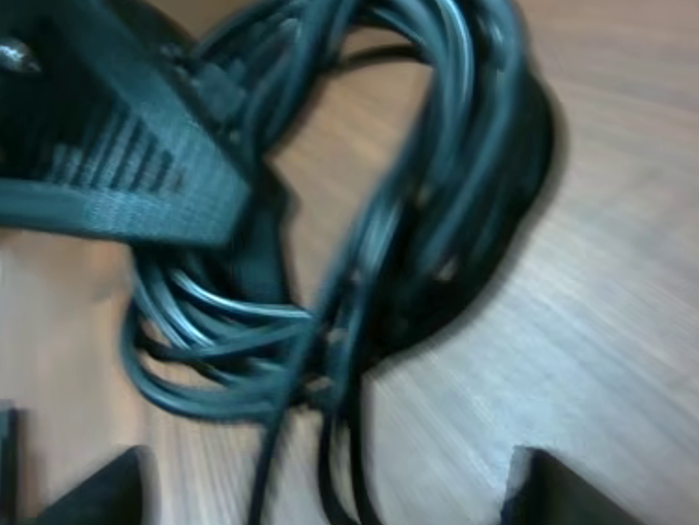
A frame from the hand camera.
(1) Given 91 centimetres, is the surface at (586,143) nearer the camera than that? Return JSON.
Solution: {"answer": true}
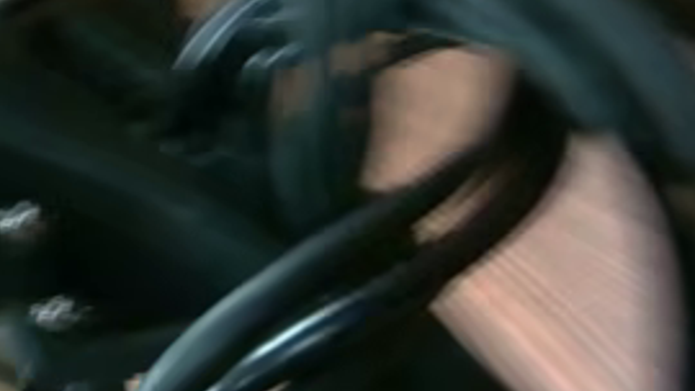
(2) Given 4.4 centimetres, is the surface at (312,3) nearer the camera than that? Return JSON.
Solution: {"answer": false}
